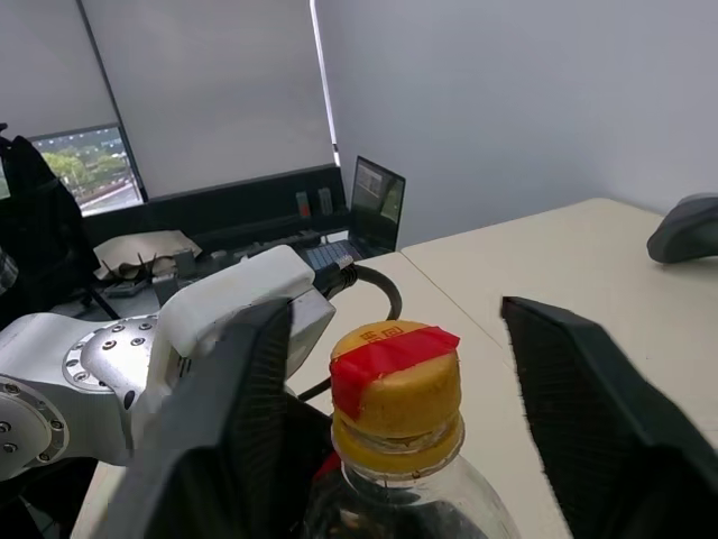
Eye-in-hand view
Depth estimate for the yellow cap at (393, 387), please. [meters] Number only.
0.08
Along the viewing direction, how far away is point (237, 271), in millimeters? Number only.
115
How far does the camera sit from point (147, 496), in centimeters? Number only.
6
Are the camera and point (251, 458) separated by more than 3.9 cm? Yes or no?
Yes
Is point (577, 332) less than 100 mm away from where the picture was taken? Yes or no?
Yes
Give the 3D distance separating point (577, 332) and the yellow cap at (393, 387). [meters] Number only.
0.03
